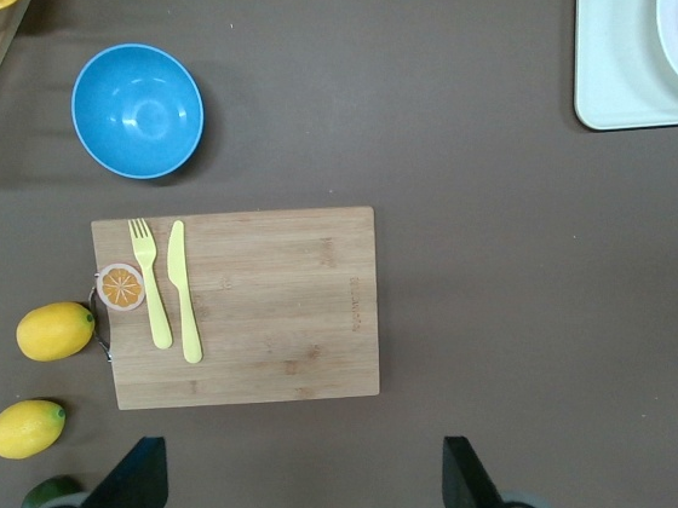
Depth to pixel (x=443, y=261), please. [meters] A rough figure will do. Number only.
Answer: 0.58
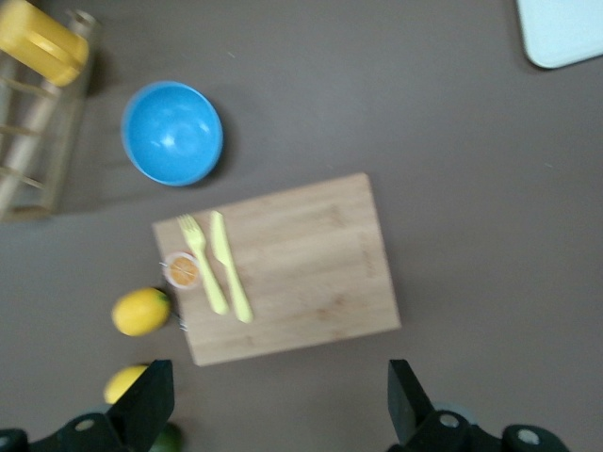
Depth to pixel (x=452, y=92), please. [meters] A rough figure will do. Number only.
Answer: 0.51
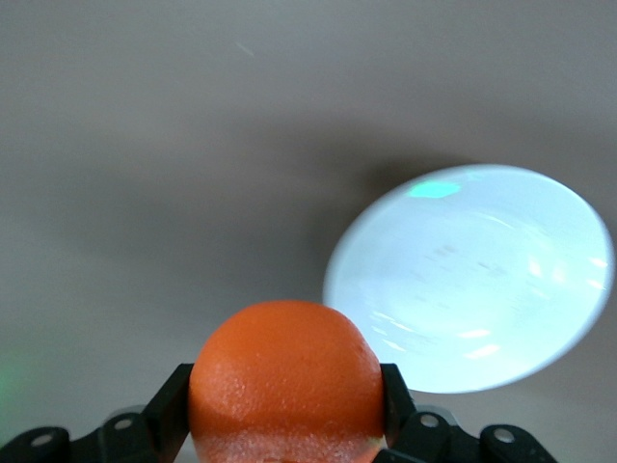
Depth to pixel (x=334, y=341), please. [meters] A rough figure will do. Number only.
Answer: 0.13
